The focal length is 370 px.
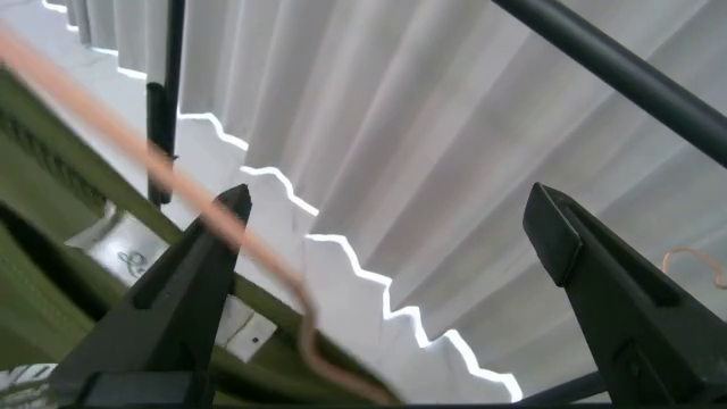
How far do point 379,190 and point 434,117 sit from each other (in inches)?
12.93

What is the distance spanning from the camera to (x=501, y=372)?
1371 millimetres

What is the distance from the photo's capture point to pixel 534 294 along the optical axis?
113.2 cm

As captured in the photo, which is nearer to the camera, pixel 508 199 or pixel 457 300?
pixel 508 199

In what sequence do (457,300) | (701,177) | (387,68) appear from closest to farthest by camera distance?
(701,177)
(387,68)
(457,300)

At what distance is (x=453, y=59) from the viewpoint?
0.921 m

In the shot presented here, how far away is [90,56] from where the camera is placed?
1.551 m

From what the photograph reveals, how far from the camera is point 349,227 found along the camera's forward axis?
1.418 metres

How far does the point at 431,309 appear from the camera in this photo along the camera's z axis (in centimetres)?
139.8

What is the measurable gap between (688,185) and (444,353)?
0.932m

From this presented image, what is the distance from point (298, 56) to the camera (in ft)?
3.778

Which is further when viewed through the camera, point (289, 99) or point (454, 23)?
point (289, 99)

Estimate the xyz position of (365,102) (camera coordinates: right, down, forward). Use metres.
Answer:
(0.007, -0.305, 1.113)

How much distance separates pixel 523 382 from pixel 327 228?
0.919 meters

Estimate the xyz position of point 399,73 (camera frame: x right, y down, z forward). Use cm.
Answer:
(9.9, -35.8, 101.0)

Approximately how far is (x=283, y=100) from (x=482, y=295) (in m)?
0.949

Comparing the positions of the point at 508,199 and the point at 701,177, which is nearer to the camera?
the point at 701,177

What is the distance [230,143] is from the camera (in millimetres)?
1519

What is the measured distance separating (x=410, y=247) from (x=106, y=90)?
1.365 m

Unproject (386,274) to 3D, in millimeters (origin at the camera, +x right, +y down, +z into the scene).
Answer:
(92, 272, 1435)

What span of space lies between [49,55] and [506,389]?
222.7cm

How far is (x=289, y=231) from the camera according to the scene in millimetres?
1419

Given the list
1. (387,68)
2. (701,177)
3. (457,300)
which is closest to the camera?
(701,177)
